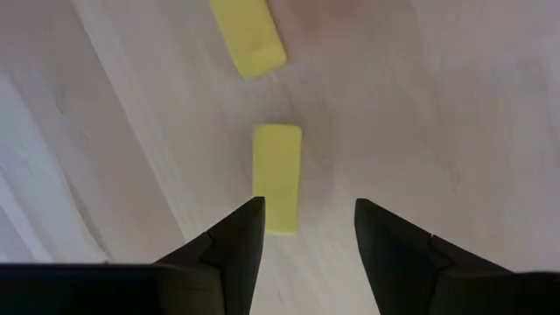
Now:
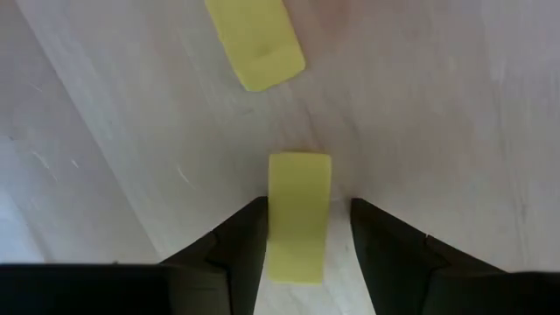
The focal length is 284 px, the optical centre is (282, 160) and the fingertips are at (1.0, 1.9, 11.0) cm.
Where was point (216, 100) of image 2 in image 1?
[218, 83]
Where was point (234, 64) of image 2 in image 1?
[233, 54]
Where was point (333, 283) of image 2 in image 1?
[308, 232]
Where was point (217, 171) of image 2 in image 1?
[216, 139]
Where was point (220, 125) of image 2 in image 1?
[220, 103]
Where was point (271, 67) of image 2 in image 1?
[261, 60]
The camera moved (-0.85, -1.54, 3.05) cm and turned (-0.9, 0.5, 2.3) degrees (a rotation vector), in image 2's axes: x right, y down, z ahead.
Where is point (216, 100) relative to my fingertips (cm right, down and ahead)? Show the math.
In image 1: (218, 83)
Lens distortion: small
Without the rotation = (218, 83) rotated by (0.9, -0.5, -2.3) degrees = (212, 81)
Parallax in y = 81 - 100 = -19 px
Pixels from centre = 81 - 160 = -79 px
Depth = (focal length * move down - pixels from centre * move ahead) / parallax = (284 * (-1.54) - (-79) * 3.05) / (-19) = (-437.36 - (-240.95)) / (-19) = -196.41 / (-19) = 10.3 cm
Right of the camera = (x - centre x) * depth / focal length = (216 - 282) * 10.3 / 284 = -2.4 cm
Down from the camera = (y - centre y) * depth / focal length = (100 - 160) * 10.3 / 284 = -2.2 cm
Offset = (right, down, depth) - fingertips = (-2.4, -2.2, 10.3) - (1.0, 1.9, 11.0) = (-3.4, -4.1, -0.7) cm
Would closing now pinch that exact spot? no
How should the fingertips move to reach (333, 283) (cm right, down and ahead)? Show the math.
In image 1: (308, 232)
Lens distortion: small
Without the rotation = (308, 232) rotated by (0.9, -0.5, -2.3) degrees = (308, 226)
Parallax in y = 226 - 283 = -57 px
Pixels from centre = 226 - 160 = 66 px
Depth = (focal length * move down - pixels from centre * move ahead) / parallax = (284 * (-1.54) - 66 * 3.05) / (-57) = (-437.36 - 201.3) / (-57) = -638.66 / (-57) = 11.2 cm
Right of the camera = (x - centre x) * depth / focal length = (333 - 282) * 11.2 / 284 = 2.0 cm
Down from the camera = (y - centre y) * depth / focal length = (283 - 160) * 11.2 / 284 = 4.9 cm
Offset = (right, down, depth) - fingertips = (2.0, 4.9, 11.2) - (1.0, 1.9, 11.0) = (1.0, 3.0, 0.2) cm
Would closing now pinch that exact spot? no
